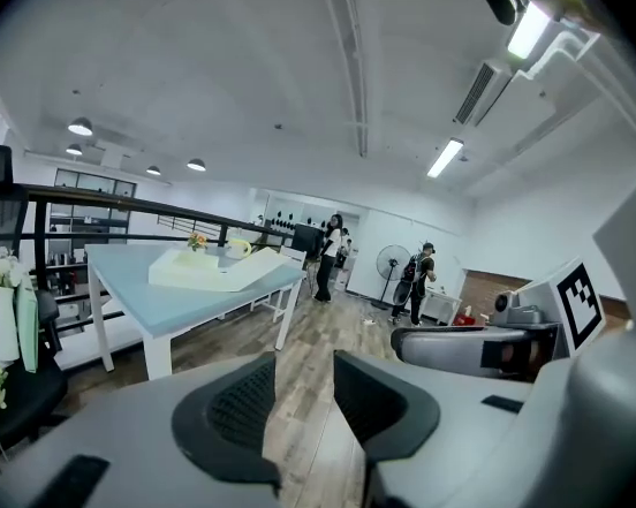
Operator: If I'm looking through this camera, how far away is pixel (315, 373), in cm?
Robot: 123.5 cm
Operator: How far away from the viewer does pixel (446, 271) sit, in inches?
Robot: 140.9 in
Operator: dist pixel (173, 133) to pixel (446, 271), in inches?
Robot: 308.5 in
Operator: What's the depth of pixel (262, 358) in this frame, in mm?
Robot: 92 mm
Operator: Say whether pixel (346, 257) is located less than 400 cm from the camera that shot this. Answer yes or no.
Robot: no
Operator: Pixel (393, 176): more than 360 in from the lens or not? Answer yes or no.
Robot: no
